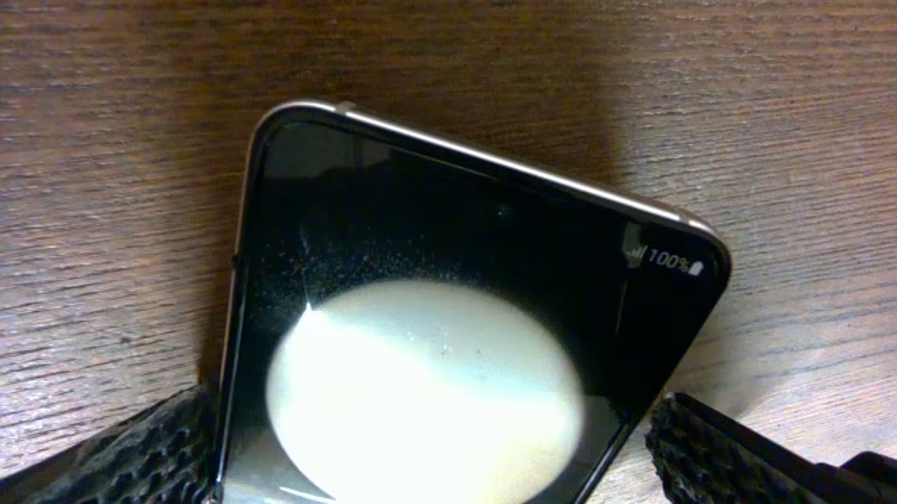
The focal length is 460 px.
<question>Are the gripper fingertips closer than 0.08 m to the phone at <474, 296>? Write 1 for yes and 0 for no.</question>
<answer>1</answer>
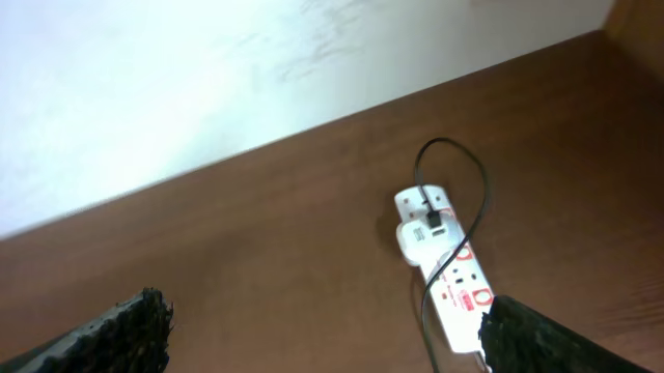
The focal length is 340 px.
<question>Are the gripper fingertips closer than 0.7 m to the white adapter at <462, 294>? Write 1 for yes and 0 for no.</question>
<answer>1</answer>
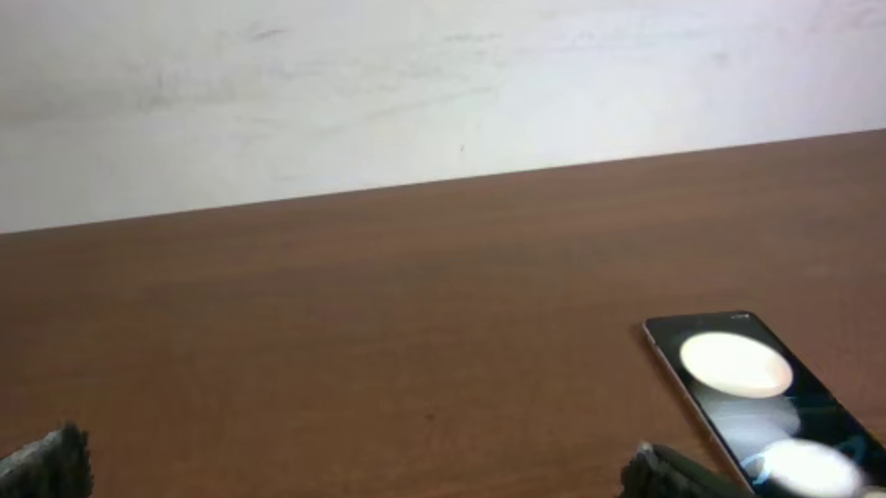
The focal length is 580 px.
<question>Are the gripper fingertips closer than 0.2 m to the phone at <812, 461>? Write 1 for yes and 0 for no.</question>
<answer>0</answer>
